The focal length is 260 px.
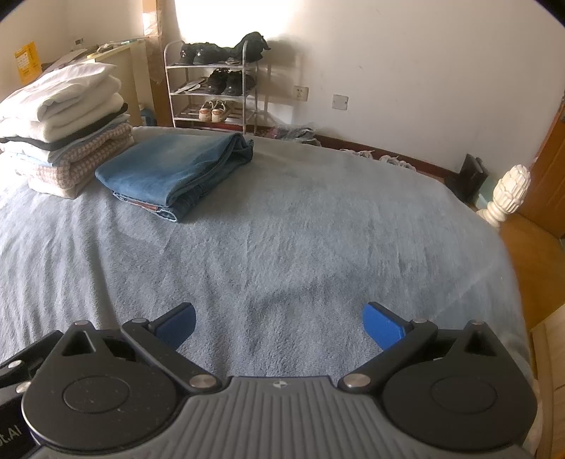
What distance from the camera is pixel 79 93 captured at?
318 mm

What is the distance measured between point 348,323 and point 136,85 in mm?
1707

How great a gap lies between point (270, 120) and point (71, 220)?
4.436 feet

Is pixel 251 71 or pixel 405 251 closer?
pixel 405 251

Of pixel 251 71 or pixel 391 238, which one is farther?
pixel 251 71

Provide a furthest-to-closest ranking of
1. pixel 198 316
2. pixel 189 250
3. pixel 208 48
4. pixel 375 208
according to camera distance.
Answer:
pixel 208 48 → pixel 375 208 → pixel 189 250 → pixel 198 316

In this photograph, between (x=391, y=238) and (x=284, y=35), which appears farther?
(x=284, y=35)

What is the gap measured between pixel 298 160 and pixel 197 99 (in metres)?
1.236

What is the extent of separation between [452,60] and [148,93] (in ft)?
5.792

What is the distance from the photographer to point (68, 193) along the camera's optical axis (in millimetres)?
402

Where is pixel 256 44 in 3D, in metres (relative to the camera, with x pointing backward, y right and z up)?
(-0.985, -0.108, 0.931)

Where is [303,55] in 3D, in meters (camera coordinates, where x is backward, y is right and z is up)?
(-1.143, 0.126, 0.991)

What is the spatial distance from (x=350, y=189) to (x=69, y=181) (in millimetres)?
549

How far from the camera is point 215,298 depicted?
12.35 inches

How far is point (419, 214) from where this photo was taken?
43.6cm

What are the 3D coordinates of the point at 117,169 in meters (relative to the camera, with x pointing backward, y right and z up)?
(-0.384, -0.283, 0.126)

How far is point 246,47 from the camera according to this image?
968 millimetres

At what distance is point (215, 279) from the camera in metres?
0.330

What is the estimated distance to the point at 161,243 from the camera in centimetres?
35.7

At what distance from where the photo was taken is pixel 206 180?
42.6cm

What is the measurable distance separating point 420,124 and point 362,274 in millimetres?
1382

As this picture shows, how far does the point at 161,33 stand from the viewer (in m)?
1.019

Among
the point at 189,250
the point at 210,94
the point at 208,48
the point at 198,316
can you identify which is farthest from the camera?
the point at 210,94
